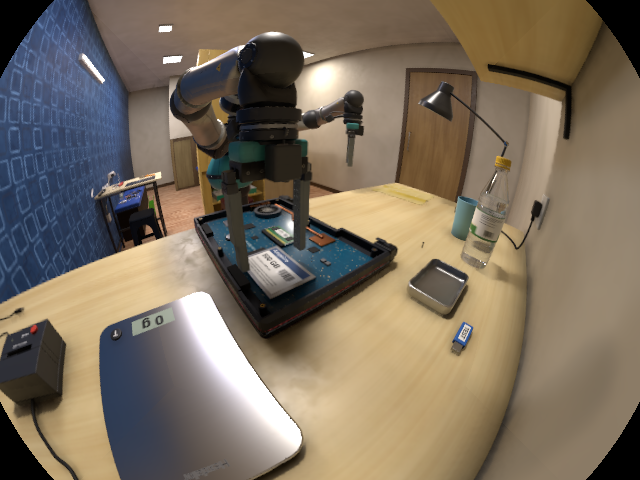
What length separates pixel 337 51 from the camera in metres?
2.493

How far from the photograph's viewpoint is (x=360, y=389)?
0.166 m

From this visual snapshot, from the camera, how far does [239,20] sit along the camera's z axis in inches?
54.28

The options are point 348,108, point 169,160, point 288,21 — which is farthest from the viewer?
point 169,160

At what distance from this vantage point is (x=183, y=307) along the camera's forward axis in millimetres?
216

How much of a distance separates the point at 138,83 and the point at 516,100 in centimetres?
603.5

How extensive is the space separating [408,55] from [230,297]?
10.571ft

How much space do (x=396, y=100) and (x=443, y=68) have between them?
80.7 cm

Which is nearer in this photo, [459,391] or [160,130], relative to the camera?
[459,391]

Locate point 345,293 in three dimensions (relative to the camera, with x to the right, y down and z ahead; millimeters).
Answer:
(34, 72, 284)

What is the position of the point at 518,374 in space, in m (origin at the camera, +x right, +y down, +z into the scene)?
(0.240, 0.162, 0.144)

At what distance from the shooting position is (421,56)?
5.889 feet

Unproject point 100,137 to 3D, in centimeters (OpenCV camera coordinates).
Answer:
(-243.5, -113.7, 129.7)

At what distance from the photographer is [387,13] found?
47.99 inches

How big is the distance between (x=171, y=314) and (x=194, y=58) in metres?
4.070

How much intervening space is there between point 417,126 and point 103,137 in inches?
151.84

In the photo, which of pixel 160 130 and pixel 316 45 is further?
pixel 160 130

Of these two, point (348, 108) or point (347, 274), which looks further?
point (348, 108)

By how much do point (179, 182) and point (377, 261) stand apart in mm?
4796

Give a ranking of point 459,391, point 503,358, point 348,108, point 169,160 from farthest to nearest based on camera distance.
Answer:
point 169,160 > point 348,108 > point 503,358 > point 459,391

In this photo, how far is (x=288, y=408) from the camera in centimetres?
14.7

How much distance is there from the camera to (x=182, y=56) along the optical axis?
6.363 feet

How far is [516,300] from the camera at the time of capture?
258mm
